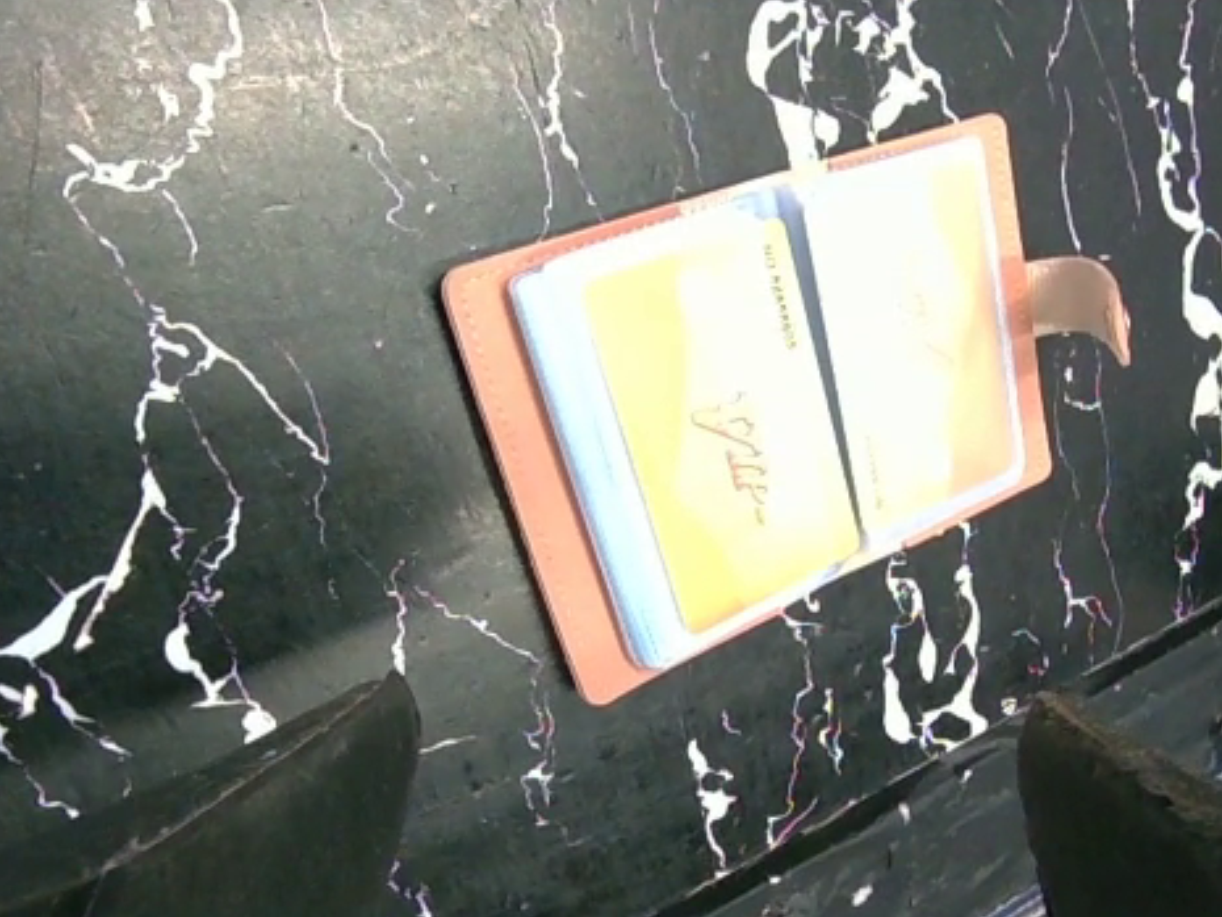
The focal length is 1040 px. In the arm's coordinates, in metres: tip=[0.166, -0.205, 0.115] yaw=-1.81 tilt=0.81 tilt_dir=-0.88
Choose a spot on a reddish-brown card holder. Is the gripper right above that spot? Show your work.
Reddish-brown card holder: at (555, 550)
Going straight down, the gripper lands at: (483, 565)
Error right in the image ≈ 0.015 m
Error up in the image ≈ 0.004 m
Image right, in the arm's axes = (cos(yaw), sin(yaw)) = (cos(-1.81), sin(-1.81)) = (-0.237, -0.972)
Image up, in the arm's axes = (-sin(yaw), cos(yaw)) = (0.972, -0.237)
Move = error right × image right + error up × image up = 0.015 × (-0.237, -0.972) + 0.004 × (0.972, -0.237) = (0.000, -0.016) m
Target = tip + move = (0.166, -0.205) + (0.000, -0.016) = (0.166, -0.221) m
Distance to move = √(0.000² + (-0.016)²) = 0.016 m
Lined up (within 0.02 m)? 0.016 < 0.02, so yes
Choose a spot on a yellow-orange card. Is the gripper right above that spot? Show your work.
Yellow-orange card: at (718, 432)
Going straight down, the gripper lands at: (483, 565)
Error right in the image ≈ 0.053 m
Error up in the image ≈ 0.028 m
Image right, in the arm's axes = (cos(yaw), sin(yaw)) = (cos(-1.81), sin(-1.81)) = (-0.237, -0.972)
Image up, in the arm's axes = (-sin(yaw), cos(yaw)) = (0.972, -0.237)
Move = error right × image right + error up × image up = 0.053 × (-0.237, -0.972) + 0.028 × (0.972, -0.237) = (0.015, -0.058) m
Target = tip + move = (0.166, -0.205) + (0.015, -0.058) = (0.181, -0.263) m
Distance to move = √(0.015² + (-0.058)²) = 0.060 m
Lined up (within 0.02 m)? 0.060 ≥ 0.02, so no
